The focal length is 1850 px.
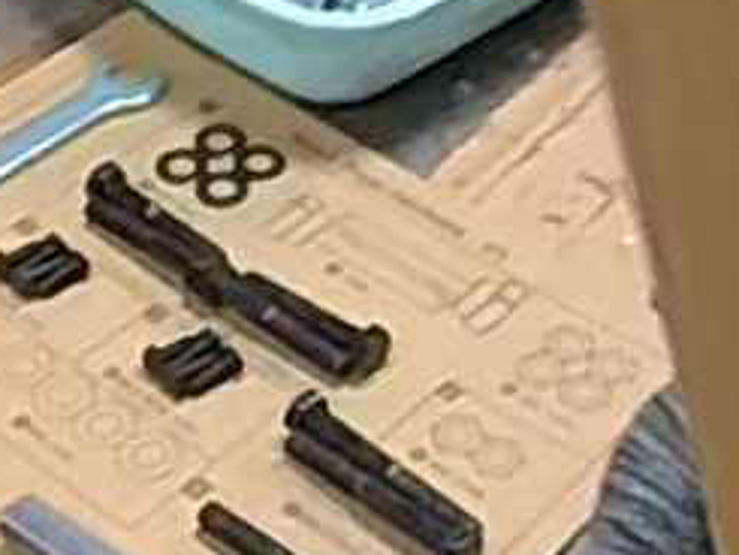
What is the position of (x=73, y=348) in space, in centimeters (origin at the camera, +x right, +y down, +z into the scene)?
(-10.0, 2.4, 63.9)

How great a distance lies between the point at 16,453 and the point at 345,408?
10.8 centimetres

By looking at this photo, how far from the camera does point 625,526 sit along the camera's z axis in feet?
0.999

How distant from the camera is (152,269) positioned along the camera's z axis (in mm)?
664

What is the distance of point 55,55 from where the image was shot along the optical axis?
0.757 m

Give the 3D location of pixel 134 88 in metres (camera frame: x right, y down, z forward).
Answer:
(-0.092, -0.075, 0.740)

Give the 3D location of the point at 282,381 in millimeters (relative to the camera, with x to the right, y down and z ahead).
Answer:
(-29, 35, 625)

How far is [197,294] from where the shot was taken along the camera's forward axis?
2.141ft

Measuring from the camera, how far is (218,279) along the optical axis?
657 mm

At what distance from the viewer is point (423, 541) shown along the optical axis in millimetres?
573

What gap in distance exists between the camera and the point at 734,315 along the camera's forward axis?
0.815 ft

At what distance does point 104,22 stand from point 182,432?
22.9cm

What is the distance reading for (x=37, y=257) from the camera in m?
0.669

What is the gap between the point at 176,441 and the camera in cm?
61.0
